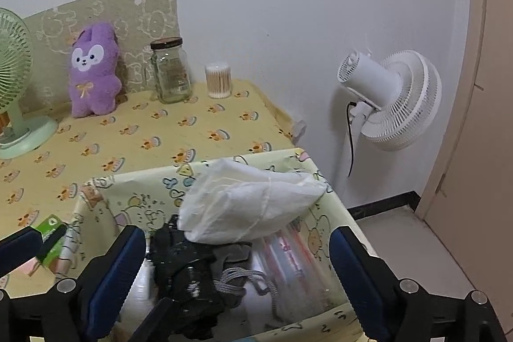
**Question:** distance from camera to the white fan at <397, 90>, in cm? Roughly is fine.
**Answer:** 59

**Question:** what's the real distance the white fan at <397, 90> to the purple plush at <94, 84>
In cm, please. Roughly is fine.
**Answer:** 73

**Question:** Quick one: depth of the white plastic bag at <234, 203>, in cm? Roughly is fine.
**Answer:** 16

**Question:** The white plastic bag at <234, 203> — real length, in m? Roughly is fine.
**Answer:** 0.08

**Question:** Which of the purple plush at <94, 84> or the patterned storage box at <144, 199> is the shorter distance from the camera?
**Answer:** patterned storage box

